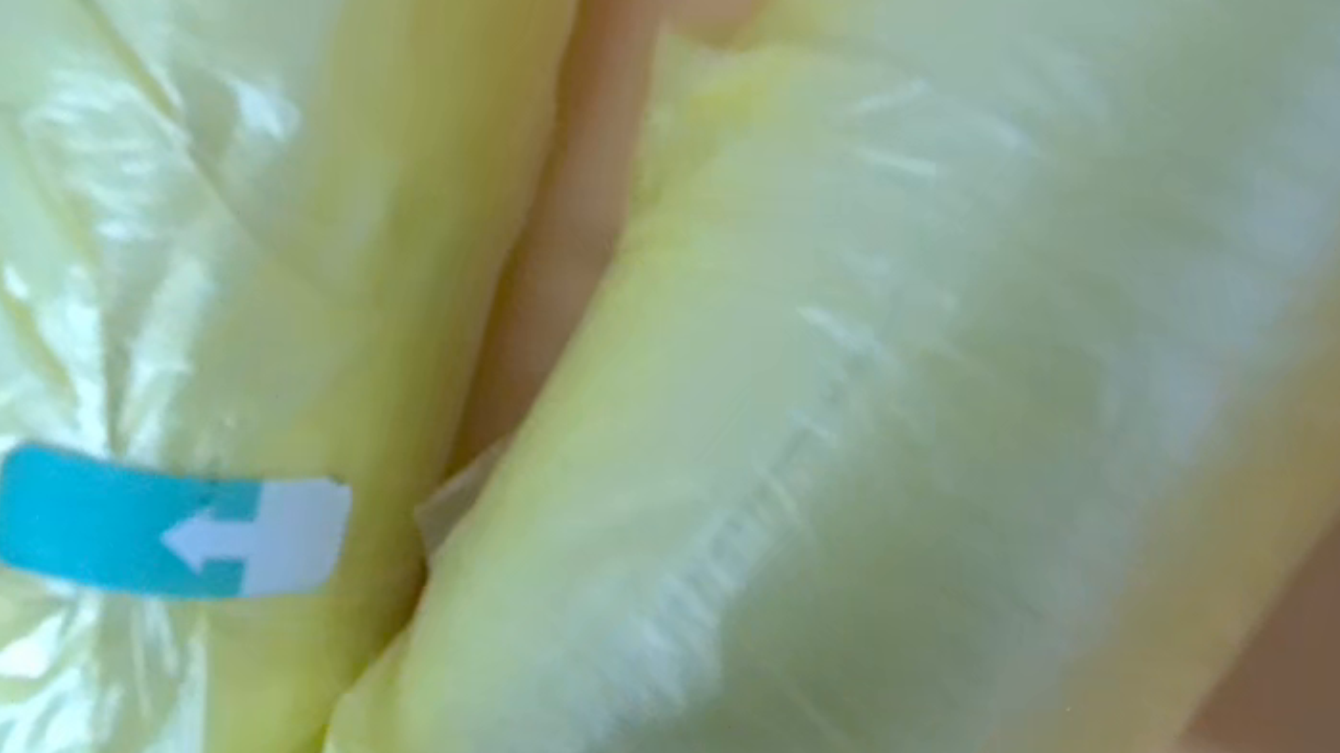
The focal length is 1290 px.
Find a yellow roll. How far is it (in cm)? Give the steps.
Position in the image: (1110, 169)
Edge pixels: (567, 358), (1144, 752)
Size in the image = √((1144 - 567)² + (752 - 358)²) = 699 px
Physical size ≈ 4.7 cm
Distance from the camera = focal length · physical size / size in the image = 1290 · 4.7 / 699 = 8.7 cm
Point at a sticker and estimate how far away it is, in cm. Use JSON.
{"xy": [89, 522], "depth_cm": 10.5}
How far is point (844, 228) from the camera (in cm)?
8.5
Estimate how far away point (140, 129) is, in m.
0.100
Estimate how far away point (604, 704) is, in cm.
8.8
